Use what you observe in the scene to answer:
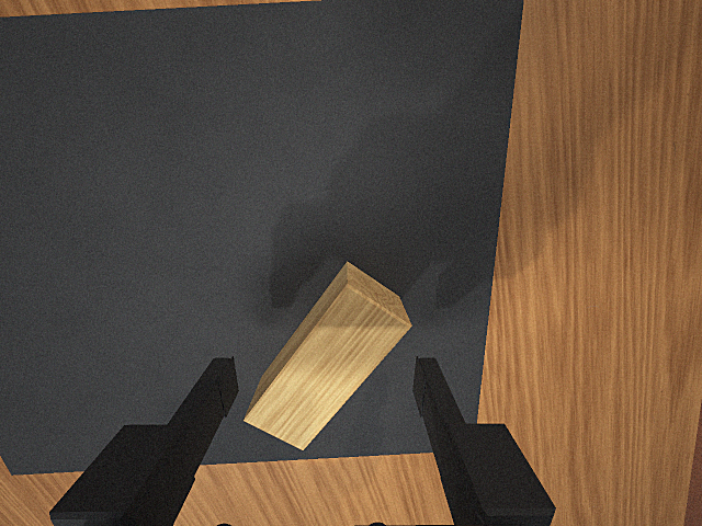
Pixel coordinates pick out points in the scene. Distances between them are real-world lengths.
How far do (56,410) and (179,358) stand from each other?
0.098 meters

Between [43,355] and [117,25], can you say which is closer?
[117,25]

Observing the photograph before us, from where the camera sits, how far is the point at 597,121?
0.141m

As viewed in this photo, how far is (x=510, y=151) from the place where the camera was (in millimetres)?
144

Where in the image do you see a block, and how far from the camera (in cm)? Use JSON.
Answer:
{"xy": [328, 357], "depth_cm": 13.6}

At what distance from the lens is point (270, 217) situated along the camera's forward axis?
15.1 centimetres

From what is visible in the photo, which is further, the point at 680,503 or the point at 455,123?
the point at 680,503

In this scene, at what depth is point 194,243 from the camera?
0.155 metres

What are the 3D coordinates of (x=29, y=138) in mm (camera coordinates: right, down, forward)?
(-160, -62, 137)

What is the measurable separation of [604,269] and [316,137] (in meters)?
0.183

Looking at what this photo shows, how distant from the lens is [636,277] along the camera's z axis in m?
0.167

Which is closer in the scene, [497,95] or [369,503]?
[497,95]

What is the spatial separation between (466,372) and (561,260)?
0.090 metres

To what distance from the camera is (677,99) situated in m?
0.138

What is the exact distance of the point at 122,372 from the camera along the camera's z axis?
0.589ft

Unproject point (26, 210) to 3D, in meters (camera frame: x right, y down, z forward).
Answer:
(-0.173, -0.028, 0.148)

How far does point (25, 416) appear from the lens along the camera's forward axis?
0.620 ft

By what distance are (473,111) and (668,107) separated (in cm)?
9.9
